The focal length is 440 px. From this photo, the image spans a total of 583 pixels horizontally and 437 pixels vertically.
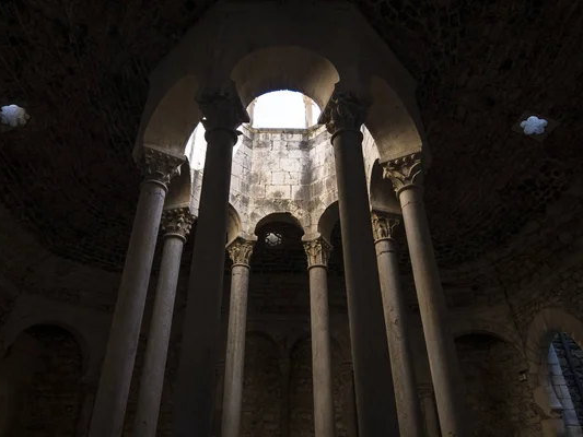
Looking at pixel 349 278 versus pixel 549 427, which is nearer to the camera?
pixel 349 278

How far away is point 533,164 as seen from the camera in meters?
7.73

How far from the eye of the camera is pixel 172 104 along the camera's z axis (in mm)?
5885

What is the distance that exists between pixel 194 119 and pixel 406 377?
15.3 ft

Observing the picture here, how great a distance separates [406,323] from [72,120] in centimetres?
594

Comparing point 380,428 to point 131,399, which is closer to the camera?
point 380,428

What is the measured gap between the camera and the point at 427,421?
979 cm

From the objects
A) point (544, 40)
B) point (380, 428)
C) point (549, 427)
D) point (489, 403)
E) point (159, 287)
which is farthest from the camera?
point (489, 403)

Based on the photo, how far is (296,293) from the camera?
38.0 ft

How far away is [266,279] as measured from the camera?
38.0 ft

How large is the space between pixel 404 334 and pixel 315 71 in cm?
380

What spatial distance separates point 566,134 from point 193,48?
5875mm

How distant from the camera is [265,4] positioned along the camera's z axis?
17.9 feet

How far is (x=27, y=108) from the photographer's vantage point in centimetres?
644

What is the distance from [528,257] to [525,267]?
30 centimetres

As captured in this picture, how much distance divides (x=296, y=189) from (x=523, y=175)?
443cm

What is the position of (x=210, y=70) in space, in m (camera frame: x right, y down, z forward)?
(-0.94, -1.72, 5.07)

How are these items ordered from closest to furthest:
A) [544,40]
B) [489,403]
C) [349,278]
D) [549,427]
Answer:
[349,278] → [544,40] → [549,427] → [489,403]

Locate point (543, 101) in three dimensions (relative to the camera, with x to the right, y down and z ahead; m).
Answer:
(3.72, -1.74, 6.59)

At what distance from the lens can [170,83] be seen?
18.8 ft

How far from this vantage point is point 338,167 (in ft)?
15.8

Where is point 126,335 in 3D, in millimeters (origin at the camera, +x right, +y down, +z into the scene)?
(-1865, 1328, 4918)

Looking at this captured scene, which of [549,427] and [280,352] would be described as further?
[280,352]
